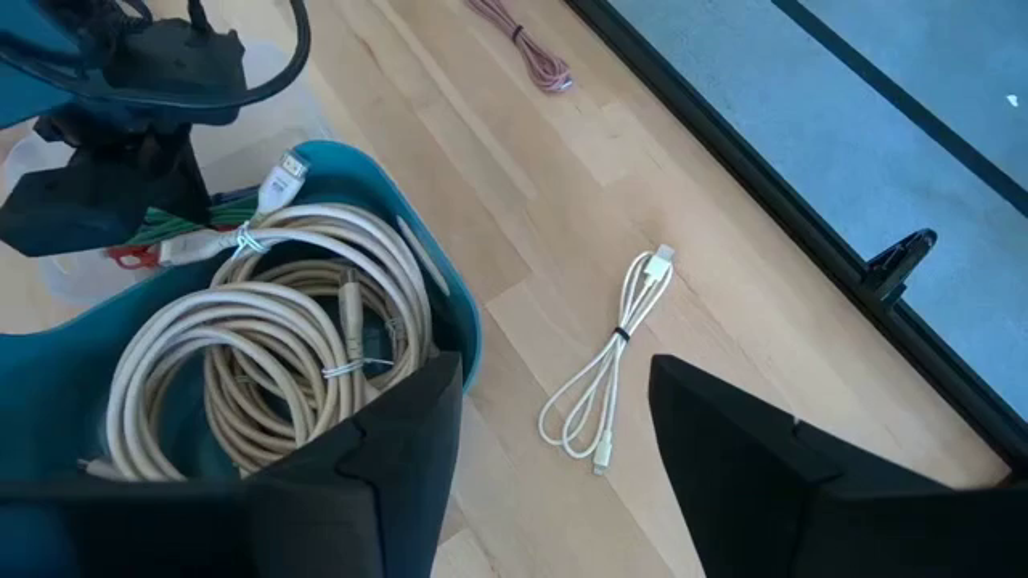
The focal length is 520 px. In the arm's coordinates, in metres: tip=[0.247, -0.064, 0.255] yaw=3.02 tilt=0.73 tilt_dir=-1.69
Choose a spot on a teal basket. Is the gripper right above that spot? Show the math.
Teal basket: pixel (58, 362)
Spot straight below the gripper: (525, 456)
Error right in the image ~ -0.289 m
Error up in the image ~ 0.048 m
Image right, in the arm's axes = (cos(yaw), sin(yaw)) = (cos(3.02), sin(3.02)) = (-0.993, 0.121)
Image up, in the arm's axes = (-sin(yaw), cos(yaw)) = (-0.121, -0.993)
Move = error right * image right + error up * image up = -0.289 * (-0.993, 0.121) + 0.048 * (-0.121, -0.993) = (0.281, -0.083) m
Goal = tip + move = (0.247, -0.064) + (0.281, -0.083) = (0.528, -0.147) m
Distance to move = sqrt(0.281**2 + (-0.083)**2) = 0.293 m
Lined up (within 0.02 m)? 0.293 >= 0.02, so no
